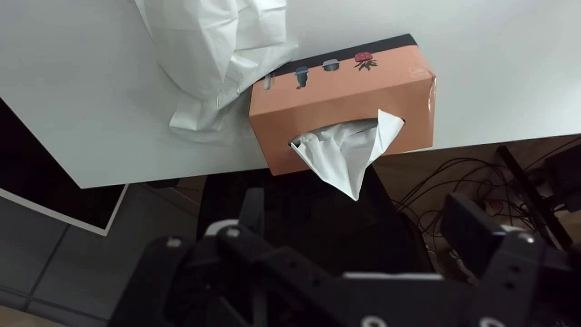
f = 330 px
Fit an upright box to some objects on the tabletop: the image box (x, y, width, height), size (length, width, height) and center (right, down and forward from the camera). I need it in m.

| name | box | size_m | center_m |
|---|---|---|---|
| white plastic bag | [170, 44, 126, 87] | [0.211, 0.063, 0.055] | [-0.091, -0.119, 0.506] |

